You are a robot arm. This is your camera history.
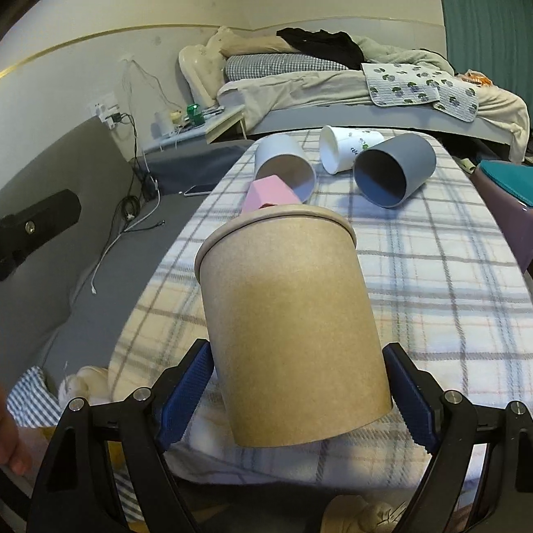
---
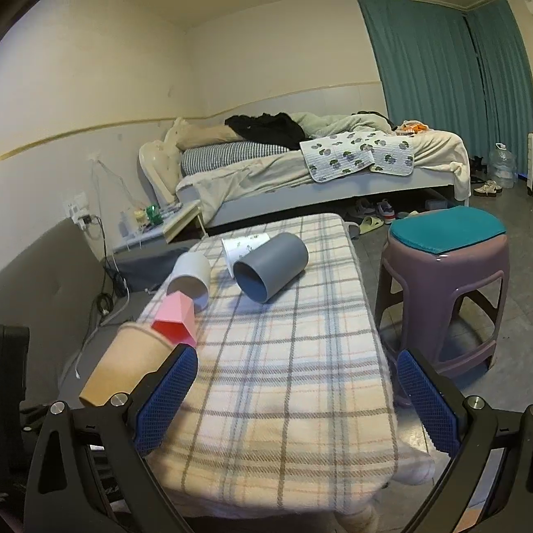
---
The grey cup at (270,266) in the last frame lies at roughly 34.3 cm from the camera.
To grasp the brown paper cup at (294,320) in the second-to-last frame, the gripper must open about 6.9 cm.
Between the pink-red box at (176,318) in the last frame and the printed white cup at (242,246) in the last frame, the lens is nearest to the pink-red box.
